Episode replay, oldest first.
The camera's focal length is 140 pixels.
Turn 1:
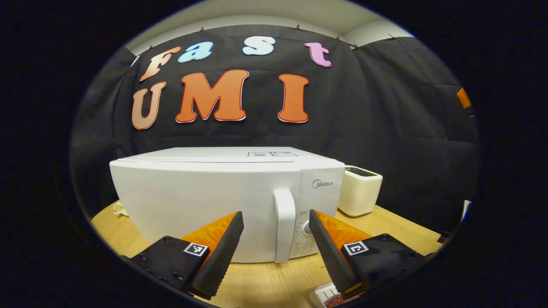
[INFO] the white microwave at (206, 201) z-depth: 6.0 in
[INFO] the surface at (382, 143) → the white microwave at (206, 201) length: 37.6 in
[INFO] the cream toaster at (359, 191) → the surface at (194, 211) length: 15.8 in
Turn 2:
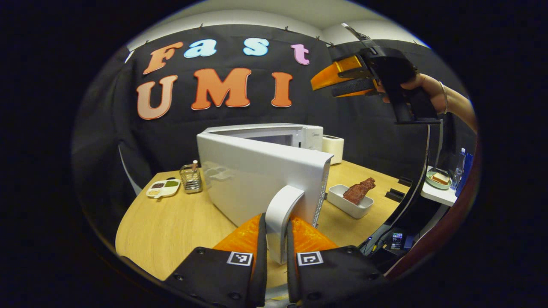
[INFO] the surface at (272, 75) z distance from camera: 31.6 in
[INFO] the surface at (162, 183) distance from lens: 18.5 in
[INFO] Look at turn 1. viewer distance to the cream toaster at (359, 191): 13.1 in
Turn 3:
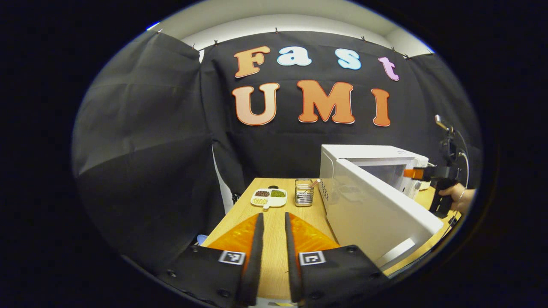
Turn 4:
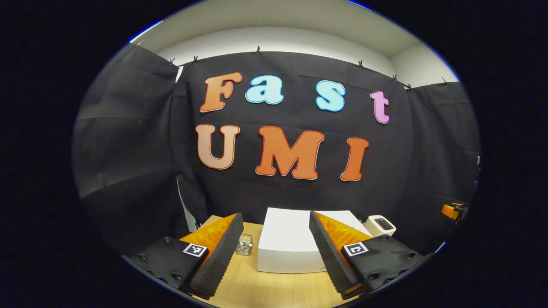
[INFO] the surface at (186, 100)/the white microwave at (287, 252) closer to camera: the white microwave at (287, 252)
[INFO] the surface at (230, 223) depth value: 4.6 in
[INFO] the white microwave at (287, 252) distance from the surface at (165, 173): 36.9 in
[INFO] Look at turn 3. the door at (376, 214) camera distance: 6.4 in
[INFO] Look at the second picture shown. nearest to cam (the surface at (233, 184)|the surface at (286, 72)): the surface at (233, 184)
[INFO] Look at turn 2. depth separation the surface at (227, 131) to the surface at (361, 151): 24.9 in
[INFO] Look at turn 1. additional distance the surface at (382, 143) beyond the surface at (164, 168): 20.8 in
